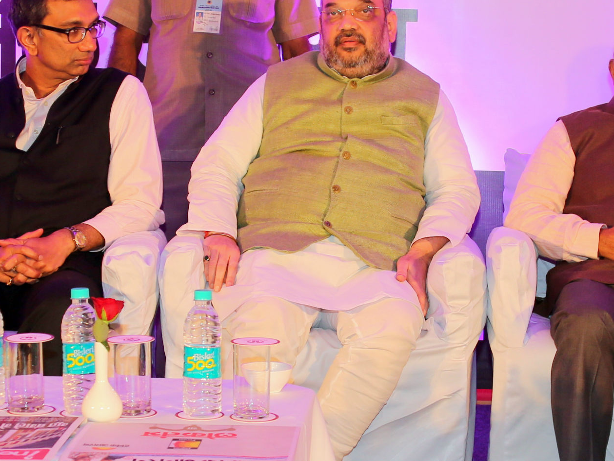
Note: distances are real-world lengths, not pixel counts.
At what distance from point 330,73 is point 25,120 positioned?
0.81 m

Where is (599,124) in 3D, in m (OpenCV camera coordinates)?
(0.82, -0.30, 3.47)

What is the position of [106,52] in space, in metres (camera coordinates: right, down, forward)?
(-0.67, -0.60, 4.43)

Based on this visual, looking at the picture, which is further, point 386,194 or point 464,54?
point 464,54

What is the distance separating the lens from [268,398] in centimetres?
224

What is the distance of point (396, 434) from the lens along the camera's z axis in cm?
308

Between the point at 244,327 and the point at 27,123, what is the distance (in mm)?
905

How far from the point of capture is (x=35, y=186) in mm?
3411

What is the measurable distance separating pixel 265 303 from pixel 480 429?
4.55 feet

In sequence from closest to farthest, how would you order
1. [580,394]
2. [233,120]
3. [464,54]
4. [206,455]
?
[206,455], [580,394], [233,120], [464,54]

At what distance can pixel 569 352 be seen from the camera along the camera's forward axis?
295cm

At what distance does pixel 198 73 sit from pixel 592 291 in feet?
5.39

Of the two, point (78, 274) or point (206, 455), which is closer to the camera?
point (206, 455)

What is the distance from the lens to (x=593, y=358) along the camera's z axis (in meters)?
2.94

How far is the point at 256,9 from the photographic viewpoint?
13.7ft

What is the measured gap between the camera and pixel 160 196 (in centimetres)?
344

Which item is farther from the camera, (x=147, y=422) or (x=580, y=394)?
(x=580, y=394)

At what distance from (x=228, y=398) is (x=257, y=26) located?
220 cm

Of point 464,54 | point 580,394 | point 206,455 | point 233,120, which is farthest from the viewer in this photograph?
point 464,54

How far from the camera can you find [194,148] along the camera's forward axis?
166 inches

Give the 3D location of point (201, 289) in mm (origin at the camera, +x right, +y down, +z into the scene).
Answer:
(-194, 112, 2412)

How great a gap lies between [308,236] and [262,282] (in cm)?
24

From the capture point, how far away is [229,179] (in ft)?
11.3
